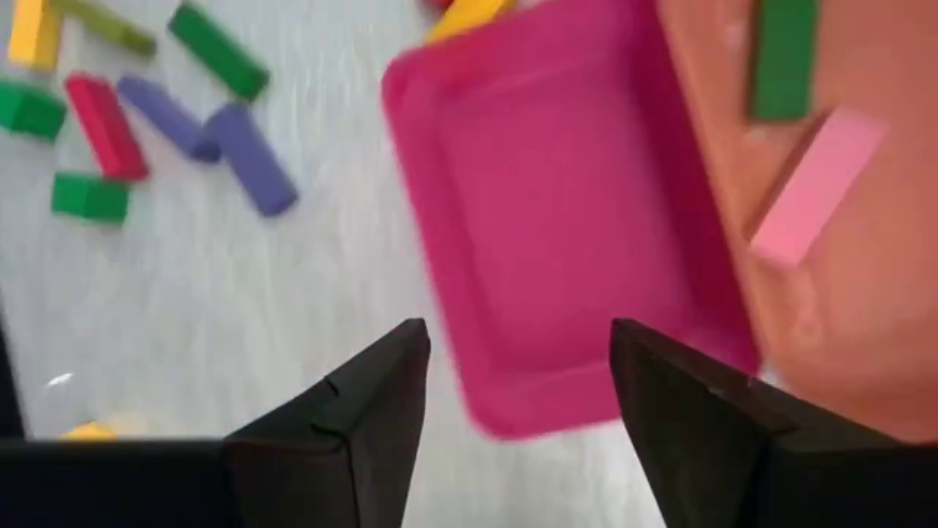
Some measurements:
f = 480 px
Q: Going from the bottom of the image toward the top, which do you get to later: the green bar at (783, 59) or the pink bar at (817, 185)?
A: The green bar
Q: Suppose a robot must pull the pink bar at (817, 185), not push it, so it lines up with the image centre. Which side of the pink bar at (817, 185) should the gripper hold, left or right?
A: Left
